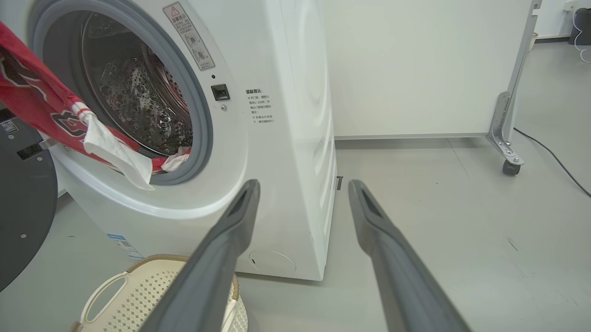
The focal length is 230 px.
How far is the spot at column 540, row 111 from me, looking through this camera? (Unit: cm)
96.8 centimetres
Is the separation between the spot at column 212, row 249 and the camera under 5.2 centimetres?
No
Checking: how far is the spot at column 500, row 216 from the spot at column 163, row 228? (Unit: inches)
33.6 inches
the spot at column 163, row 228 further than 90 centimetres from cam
No
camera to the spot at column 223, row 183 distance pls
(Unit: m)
0.399 metres
